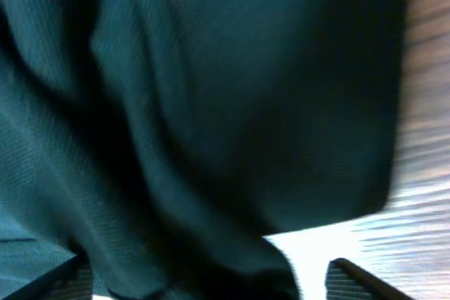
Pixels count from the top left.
The gripper should point straight at the black cloth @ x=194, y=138. How far must it move in each in-plane direction? Measure in centimeters. 0.4 left; 4.1 up
Say the depth of the black cloth. Measure in centimeters. Just the number. 8.8
